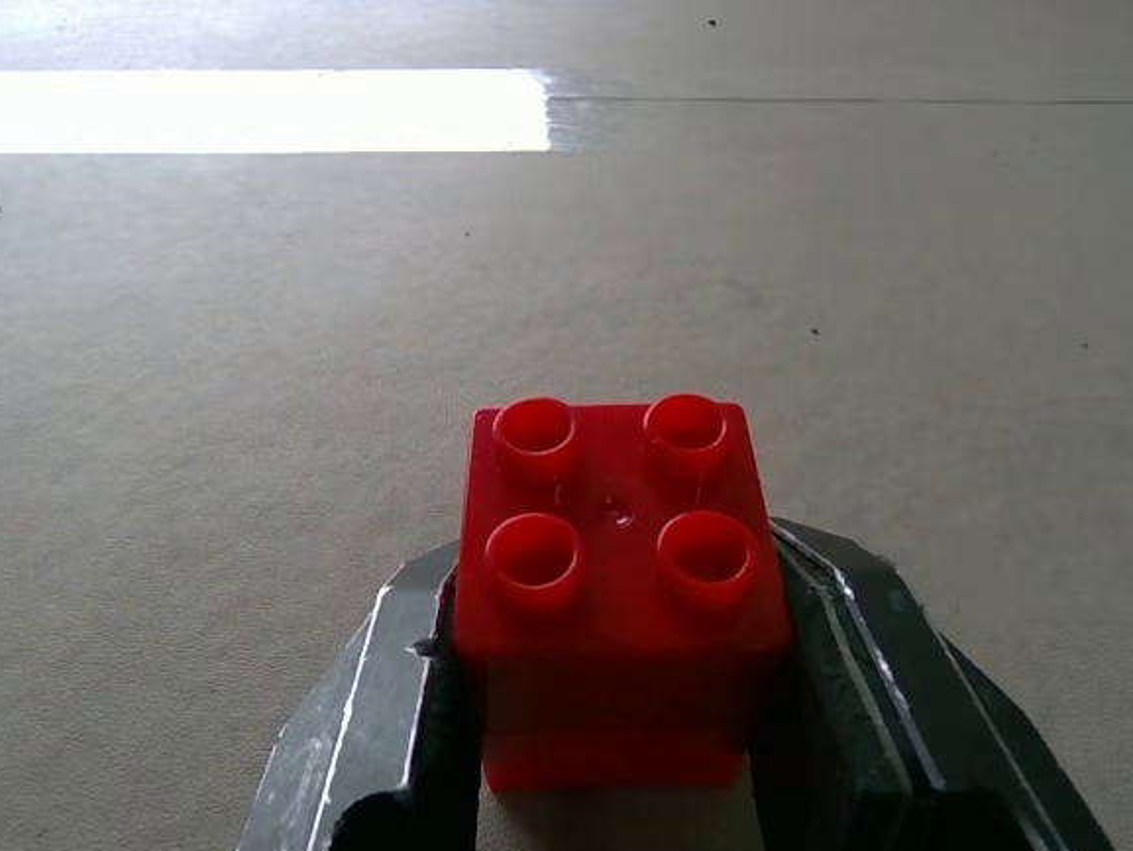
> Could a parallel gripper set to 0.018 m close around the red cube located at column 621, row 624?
No
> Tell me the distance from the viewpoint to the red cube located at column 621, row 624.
Around 0.070 m
